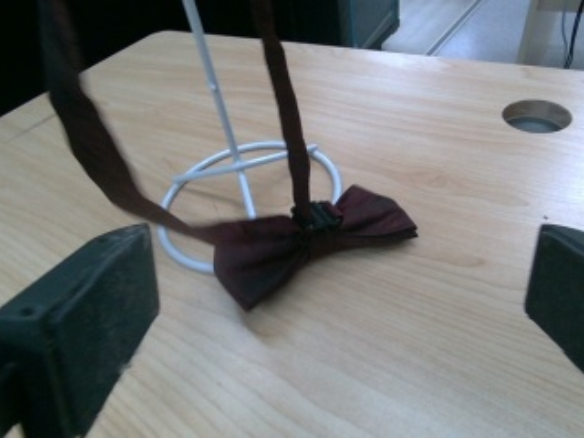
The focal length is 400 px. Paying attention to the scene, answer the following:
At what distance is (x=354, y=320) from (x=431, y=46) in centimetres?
204.5

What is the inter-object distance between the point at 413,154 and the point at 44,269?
11.03 inches

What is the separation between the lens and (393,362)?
0.194 m

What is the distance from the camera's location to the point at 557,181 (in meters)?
0.251

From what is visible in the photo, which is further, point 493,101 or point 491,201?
point 493,101

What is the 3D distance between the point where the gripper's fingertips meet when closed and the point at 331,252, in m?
0.138

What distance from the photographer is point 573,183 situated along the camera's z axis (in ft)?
0.814

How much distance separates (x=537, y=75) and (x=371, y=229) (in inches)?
9.44

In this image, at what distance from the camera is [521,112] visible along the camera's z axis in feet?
1.032

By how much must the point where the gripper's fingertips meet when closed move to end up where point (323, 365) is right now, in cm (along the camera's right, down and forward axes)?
(0.2, 6.8, 8.8)

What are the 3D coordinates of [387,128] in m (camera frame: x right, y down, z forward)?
(0.080, -0.075, 0.328)

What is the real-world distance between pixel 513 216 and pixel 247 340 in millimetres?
175

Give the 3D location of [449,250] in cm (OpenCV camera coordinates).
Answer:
(9.3, 1.9, 23.0)

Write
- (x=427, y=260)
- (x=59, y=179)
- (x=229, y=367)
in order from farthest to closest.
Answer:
(x=59, y=179) → (x=427, y=260) → (x=229, y=367)

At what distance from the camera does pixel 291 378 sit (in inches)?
7.82

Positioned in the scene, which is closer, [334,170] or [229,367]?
[229,367]

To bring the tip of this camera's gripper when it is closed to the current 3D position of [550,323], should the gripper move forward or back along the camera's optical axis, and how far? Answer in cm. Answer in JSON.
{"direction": "back", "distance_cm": 2.7}

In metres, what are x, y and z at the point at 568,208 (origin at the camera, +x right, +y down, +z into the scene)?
(0.169, -0.006, 0.234)

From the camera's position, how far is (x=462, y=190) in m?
0.261

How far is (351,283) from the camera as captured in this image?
229 millimetres

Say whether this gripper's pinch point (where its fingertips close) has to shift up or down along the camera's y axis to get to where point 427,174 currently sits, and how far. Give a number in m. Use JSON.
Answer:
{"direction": "up", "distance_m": 0.038}

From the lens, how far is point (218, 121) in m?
0.391

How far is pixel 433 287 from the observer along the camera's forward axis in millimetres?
217

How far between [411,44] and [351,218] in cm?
202.1

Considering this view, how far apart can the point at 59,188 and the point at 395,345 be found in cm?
31.5

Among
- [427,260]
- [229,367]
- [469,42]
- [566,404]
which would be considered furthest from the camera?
[469,42]

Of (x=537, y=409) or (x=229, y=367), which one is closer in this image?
(x=537, y=409)
